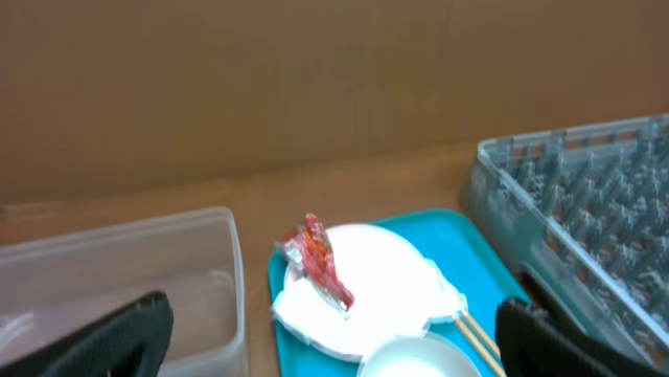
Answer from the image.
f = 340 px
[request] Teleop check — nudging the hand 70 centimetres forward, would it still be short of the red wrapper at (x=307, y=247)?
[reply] Nope.
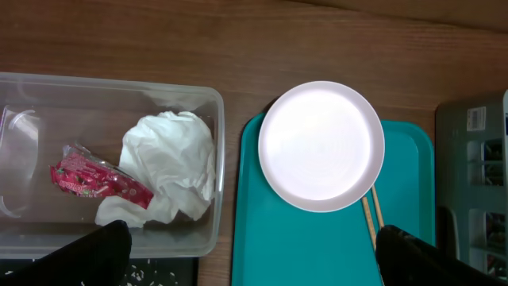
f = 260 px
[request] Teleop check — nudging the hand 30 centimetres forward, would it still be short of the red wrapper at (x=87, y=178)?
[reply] Nope.
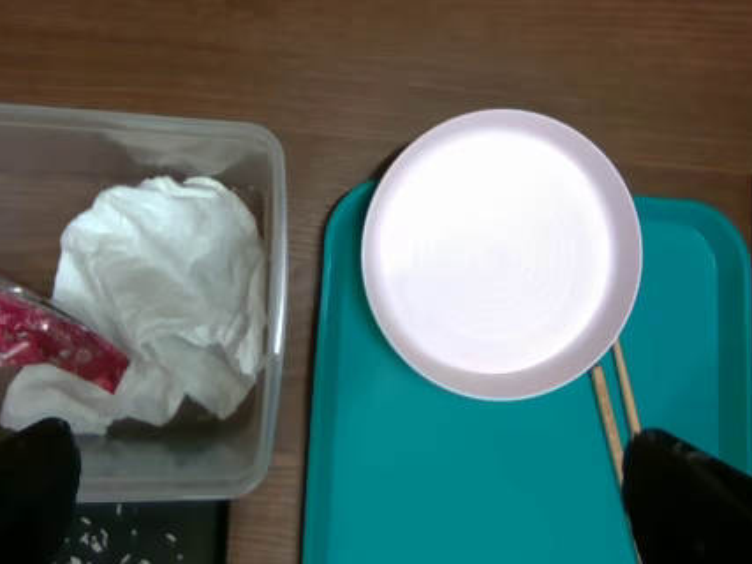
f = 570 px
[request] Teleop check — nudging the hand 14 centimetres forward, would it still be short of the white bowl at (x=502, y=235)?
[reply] Yep.
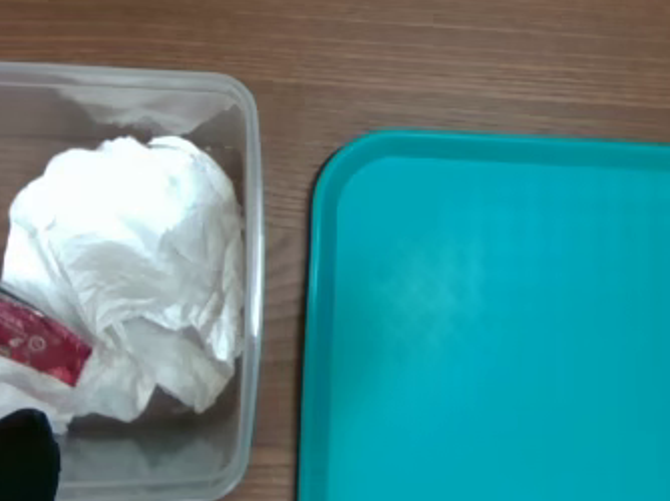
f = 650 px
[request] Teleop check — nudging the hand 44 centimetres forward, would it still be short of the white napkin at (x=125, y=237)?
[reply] Nope.
